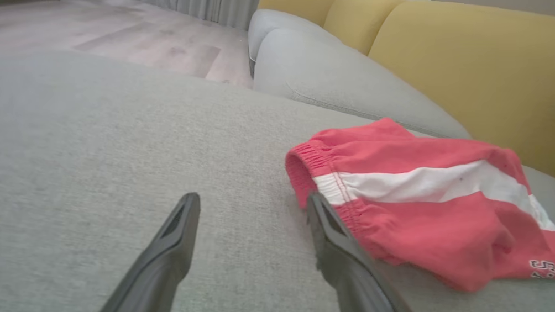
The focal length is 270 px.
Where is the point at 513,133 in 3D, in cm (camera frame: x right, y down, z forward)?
(60.0, -5.6, 73.0)

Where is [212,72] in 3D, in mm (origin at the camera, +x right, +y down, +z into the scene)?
(-403, -515, 1687)

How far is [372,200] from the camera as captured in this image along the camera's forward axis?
0.576 feet

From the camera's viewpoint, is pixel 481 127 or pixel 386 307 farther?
pixel 481 127

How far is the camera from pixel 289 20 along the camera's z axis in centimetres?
193.2

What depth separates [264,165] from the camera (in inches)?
9.61

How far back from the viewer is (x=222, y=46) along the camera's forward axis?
2.355m

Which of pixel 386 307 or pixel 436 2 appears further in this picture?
pixel 436 2

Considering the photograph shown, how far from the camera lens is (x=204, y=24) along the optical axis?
303.5 centimetres

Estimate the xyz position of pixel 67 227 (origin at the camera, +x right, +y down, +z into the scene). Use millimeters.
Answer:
(-122, 41, 142)

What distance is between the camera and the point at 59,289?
11.7 centimetres

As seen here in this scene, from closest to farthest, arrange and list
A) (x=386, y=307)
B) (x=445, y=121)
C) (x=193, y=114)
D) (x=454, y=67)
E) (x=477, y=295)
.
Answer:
(x=386, y=307) < (x=477, y=295) < (x=193, y=114) < (x=445, y=121) < (x=454, y=67)

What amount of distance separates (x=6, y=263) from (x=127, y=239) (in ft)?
0.194

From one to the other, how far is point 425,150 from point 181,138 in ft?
0.671

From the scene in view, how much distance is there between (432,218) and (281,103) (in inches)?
10.55

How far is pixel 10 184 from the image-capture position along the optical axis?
0.498 ft

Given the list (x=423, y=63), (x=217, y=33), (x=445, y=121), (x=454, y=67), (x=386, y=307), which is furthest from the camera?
(x=217, y=33)

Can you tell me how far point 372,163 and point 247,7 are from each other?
3616 mm

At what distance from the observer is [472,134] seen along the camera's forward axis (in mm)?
832

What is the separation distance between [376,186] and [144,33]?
2.306 m

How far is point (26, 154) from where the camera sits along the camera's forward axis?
0.573 feet

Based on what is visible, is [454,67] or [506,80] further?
[454,67]

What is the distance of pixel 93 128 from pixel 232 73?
1647 mm
